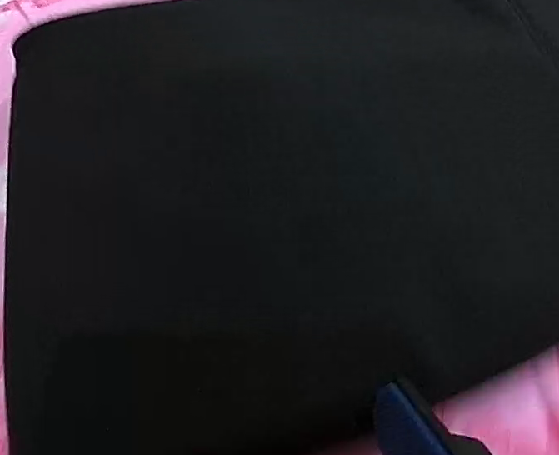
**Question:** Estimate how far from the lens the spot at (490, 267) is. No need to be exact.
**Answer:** About 14 cm.

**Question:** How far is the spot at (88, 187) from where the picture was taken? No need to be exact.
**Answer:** About 16 cm.

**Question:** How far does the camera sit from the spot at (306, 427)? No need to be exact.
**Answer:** About 12 cm.

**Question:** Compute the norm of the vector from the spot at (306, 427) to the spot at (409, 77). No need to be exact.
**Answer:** About 12 cm.

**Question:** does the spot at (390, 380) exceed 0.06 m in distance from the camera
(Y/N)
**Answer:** Y.

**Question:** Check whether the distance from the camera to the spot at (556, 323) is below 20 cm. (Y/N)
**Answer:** Y.

